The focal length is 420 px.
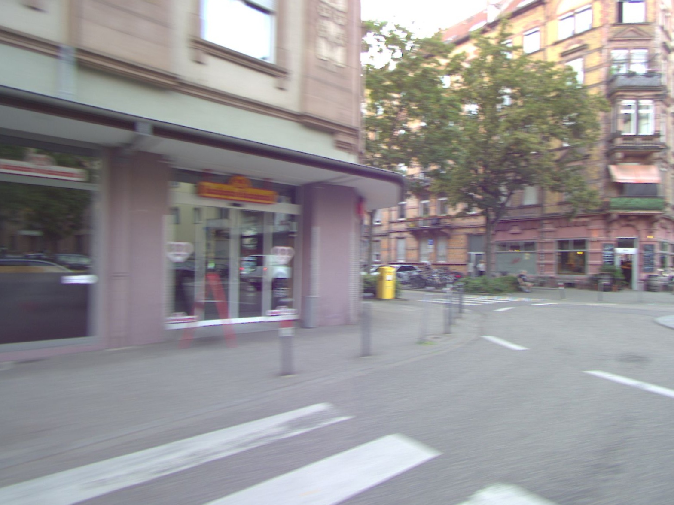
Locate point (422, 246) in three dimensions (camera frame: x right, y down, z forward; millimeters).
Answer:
(7384, -459, 35914)

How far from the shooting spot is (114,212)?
6.55 meters

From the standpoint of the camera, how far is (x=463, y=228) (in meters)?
32.4

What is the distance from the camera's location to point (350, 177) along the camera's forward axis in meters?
8.89

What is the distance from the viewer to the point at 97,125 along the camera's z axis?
19.2 ft

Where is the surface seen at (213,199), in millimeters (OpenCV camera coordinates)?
(-2354, -978, 8274)

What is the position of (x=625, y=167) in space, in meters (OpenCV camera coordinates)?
(17.02, -4.82, 24.06)

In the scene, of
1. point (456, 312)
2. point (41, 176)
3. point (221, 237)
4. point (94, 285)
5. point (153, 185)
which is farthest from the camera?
point (221, 237)

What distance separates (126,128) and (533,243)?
27.3m

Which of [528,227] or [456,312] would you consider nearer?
[456,312]

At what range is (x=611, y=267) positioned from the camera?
2362cm

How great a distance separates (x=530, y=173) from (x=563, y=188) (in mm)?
1987

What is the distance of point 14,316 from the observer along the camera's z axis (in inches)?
233

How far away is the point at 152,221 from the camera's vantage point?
696 cm

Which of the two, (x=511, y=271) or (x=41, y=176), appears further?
(x=511, y=271)

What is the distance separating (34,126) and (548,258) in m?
27.7

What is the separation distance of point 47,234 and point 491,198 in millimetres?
21480

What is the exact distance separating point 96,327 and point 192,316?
1.76 metres

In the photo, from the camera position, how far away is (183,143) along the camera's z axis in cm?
664

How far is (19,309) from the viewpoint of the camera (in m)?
5.96

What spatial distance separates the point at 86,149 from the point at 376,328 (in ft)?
19.1

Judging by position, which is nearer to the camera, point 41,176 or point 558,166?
point 41,176

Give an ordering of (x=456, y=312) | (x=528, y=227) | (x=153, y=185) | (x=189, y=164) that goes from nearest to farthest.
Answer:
(x=153, y=185), (x=189, y=164), (x=456, y=312), (x=528, y=227)
